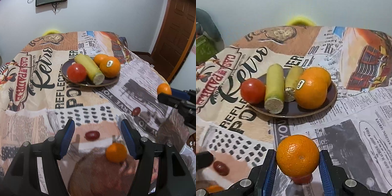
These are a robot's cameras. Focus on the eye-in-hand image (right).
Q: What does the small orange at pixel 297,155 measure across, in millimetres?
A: Roughly 33 millimetres
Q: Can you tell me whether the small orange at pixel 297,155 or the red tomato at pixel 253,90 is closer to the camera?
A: The small orange
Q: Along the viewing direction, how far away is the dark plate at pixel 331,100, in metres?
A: Roughly 0.285 metres
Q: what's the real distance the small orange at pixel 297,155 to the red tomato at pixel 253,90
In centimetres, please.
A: Roughly 19.1 centimetres
